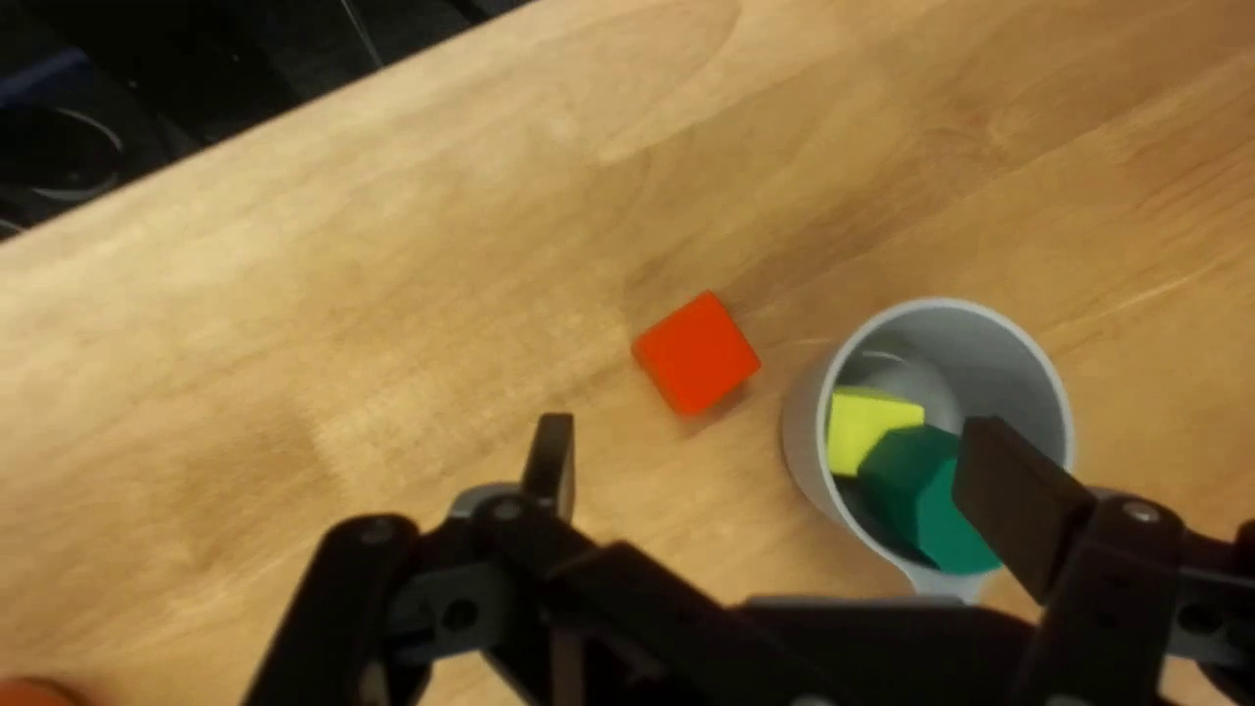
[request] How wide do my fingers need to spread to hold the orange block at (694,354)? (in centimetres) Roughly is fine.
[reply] Just about 3 cm.
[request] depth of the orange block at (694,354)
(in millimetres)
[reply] I'd estimate 251 mm.
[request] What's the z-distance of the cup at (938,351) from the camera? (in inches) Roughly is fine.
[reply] 11 in.
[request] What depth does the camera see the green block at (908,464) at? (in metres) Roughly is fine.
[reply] The depth is 0.22 m.
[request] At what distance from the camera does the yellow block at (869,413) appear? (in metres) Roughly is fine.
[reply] About 0.25 m from the camera.
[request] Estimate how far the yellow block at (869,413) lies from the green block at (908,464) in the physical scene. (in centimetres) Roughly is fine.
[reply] Around 3 cm.
